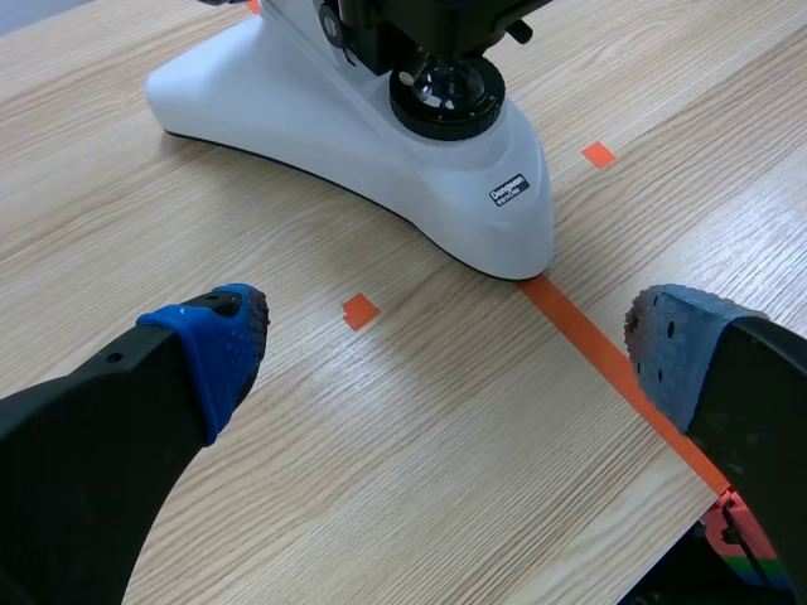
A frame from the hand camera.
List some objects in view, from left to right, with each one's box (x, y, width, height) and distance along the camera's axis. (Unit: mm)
- white microscope: [146, 0, 406, 280]; 263 mm
- orange tape square: [343, 292, 37, 39]; 300 mm
- orange tape strip: [520, 276, 209, 218]; 298 mm
- orange tape square: [583, 141, 34, 28]; 359 mm

